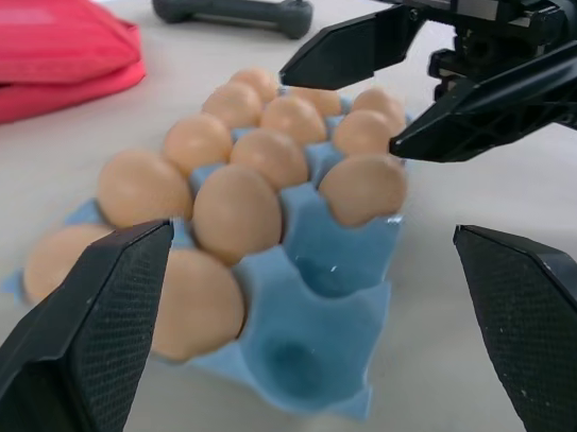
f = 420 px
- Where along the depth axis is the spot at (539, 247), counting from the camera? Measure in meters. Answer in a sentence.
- The depth is 0.079m.
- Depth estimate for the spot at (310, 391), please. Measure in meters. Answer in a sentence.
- I'd say 0.146m.
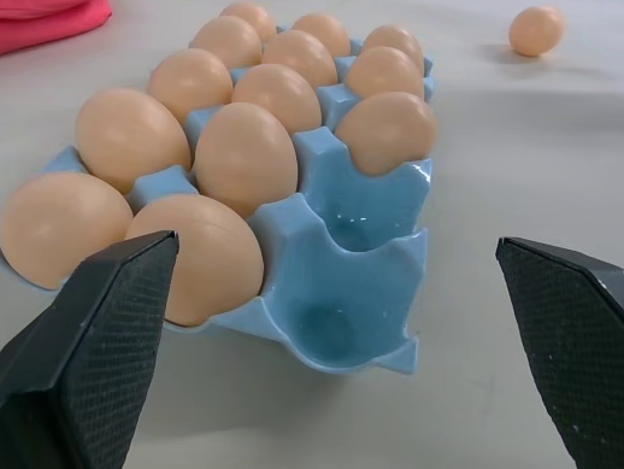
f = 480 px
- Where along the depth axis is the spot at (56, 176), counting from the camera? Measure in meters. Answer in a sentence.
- The depth is 0.140m.
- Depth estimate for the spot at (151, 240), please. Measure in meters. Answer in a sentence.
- I'd say 0.091m.
